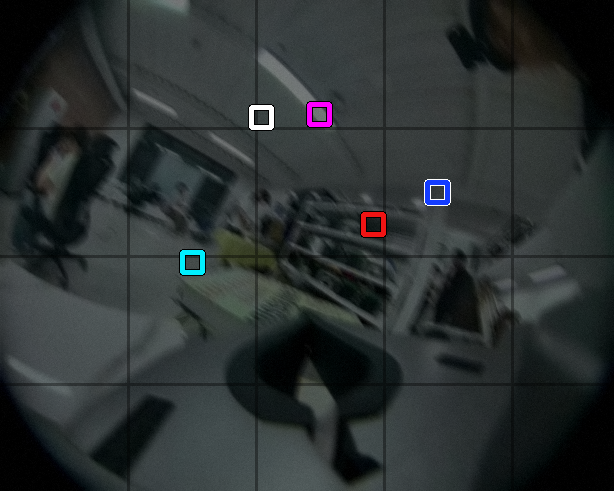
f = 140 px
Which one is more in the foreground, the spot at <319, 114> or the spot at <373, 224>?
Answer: the spot at <319, 114>
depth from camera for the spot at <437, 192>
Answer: roughly 5 ft
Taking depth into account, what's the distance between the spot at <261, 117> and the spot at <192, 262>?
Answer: roughly 10 ft
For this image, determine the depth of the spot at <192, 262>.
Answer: roughly 7 ft
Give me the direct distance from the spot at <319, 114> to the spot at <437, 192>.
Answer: roughly 7 ft
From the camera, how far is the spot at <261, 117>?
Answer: roughly 7 ft
